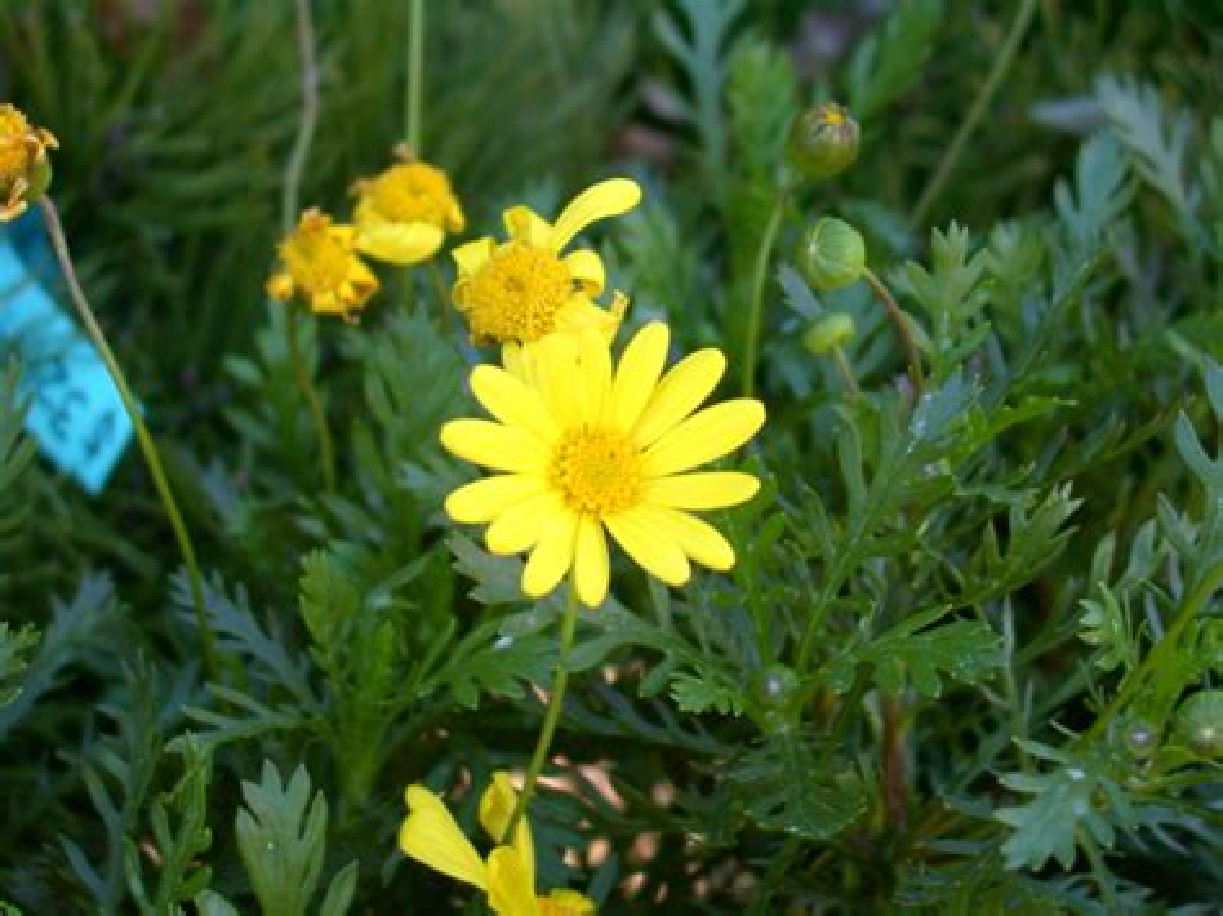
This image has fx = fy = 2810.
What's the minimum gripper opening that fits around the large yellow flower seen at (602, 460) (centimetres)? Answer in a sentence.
For the large yellow flower seen at (602, 460), the width is 4.4 centimetres.
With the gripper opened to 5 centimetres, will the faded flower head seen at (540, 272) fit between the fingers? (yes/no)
Yes.
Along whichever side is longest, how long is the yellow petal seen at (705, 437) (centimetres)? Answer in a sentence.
In the real world, the longest dimension of the yellow petal seen at (705, 437) is about 1.9 centimetres.
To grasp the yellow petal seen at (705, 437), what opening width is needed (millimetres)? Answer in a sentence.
The physical width of the yellow petal seen at (705, 437) comes out to 7 millimetres.
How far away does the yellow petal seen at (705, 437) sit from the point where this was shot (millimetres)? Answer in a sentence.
From the viewpoint of this photo, the yellow petal seen at (705, 437) is 398 millimetres away.
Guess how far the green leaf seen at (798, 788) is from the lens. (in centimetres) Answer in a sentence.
From where the picture was taken, the green leaf seen at (798, 788) is about 40.9 centimetres away.
